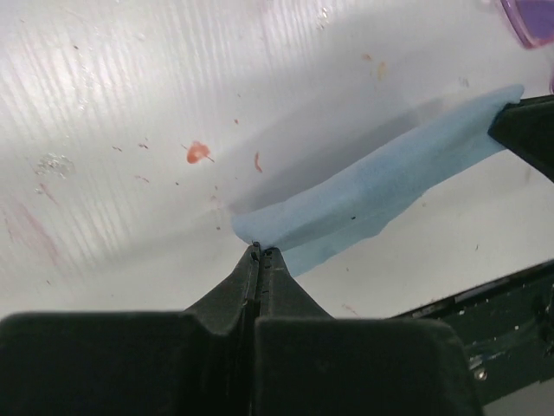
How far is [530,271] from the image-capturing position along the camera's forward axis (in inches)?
11.32

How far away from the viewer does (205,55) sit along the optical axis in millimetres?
173

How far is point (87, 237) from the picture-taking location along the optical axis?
18.7 cm

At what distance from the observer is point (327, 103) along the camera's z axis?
196 mm

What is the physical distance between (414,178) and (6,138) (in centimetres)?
19.7

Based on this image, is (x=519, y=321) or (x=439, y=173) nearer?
(x=439, y=173)

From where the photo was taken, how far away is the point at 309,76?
189 millimetres

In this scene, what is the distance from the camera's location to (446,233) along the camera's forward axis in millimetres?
249

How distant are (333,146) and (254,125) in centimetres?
5.0

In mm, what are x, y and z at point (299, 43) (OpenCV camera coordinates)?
(11, -91, 182)

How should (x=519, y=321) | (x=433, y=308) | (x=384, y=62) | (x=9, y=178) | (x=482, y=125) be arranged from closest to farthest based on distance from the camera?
1. (x=482, y=125)
2. (x=9, y=178)
3. (x=384, y=62)
4. (x=433, y=308)
5. (x=519, y=321)

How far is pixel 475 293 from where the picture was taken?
28.0 cm

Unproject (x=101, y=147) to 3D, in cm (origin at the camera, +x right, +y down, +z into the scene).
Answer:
(-9.2, -3.3, 17.5)

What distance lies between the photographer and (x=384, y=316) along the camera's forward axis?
10.26 inches

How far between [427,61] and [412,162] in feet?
0.295

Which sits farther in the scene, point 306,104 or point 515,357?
point 515,357

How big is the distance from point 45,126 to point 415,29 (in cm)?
20.7

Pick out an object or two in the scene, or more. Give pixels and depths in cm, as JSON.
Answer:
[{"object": "blue cloth", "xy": [389, 186], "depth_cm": 15.7}, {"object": "table", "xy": [131, 104], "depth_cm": 17.2}]
